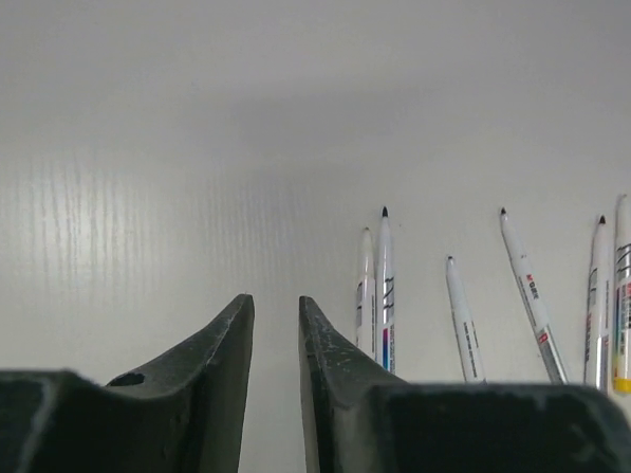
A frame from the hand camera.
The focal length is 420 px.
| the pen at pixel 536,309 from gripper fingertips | 175 mm |
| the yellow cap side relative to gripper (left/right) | right |
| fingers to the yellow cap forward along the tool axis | 20 mm |
